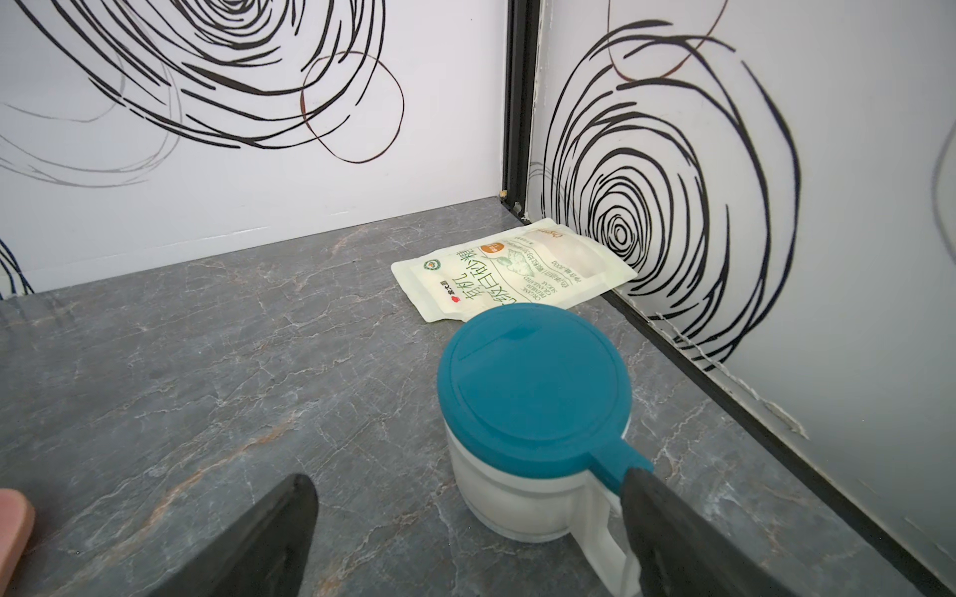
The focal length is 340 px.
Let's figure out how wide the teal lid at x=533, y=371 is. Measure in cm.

8.1

